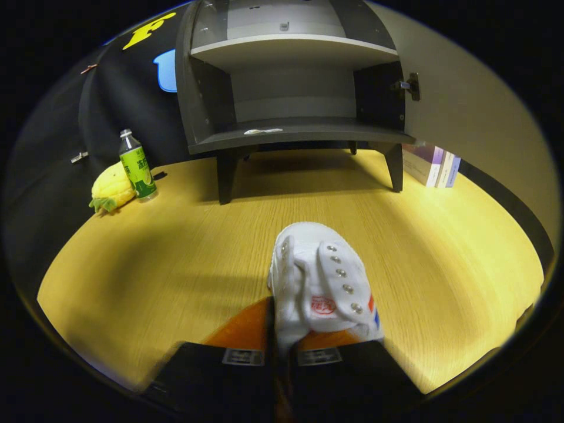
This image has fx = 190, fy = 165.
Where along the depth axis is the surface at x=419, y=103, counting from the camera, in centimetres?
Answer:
14.7cm
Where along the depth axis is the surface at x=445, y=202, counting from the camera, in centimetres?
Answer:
21.9cm
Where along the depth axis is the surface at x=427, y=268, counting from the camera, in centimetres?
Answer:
13.0cm
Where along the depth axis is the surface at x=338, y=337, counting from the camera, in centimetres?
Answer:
7.8cm
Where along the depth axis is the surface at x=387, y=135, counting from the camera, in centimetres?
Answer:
17.6cm
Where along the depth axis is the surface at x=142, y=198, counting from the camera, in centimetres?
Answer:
24.3cm
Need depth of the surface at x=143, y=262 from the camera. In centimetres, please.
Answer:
14.7cm
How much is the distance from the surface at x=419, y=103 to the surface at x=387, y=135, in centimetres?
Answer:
7.4cm
